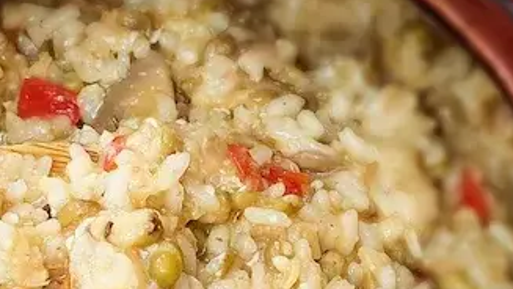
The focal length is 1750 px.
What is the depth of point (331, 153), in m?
0.325
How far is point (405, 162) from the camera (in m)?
0.326
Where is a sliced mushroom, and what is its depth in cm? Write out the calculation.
Position in the image: (138, 93)
Opposite edges: (94, 128), (168, 71)
Apparent size = √((168 - 94)² + (128 - 71)²) = 93 px
True size ≈ 1.7 cm
Depth = focal length · true size / apparent size = 1750 · 1.7 / 93 = 32.0 cm
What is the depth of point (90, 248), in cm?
30.0
